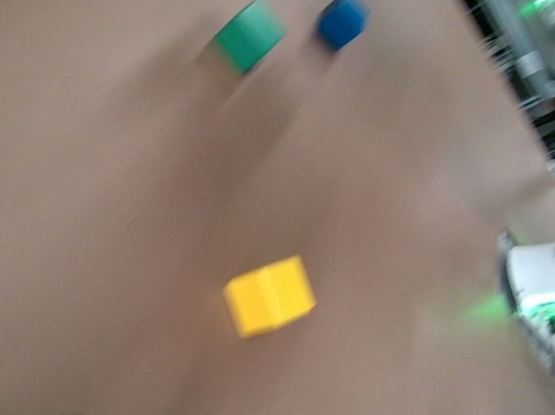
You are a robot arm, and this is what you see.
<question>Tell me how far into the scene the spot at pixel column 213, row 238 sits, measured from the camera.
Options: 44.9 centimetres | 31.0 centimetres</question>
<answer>44.9 centimetres</answer>
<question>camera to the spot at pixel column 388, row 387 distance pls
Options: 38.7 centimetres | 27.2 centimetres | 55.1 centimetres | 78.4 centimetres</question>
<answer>55.1 centimetres</answer>
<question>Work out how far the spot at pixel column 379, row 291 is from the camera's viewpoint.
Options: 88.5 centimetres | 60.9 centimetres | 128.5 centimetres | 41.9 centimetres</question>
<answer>60.9 centimetres</answer>
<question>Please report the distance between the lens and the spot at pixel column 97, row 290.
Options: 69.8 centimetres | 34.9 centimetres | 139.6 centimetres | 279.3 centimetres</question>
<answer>34.9 centimetres</answer>
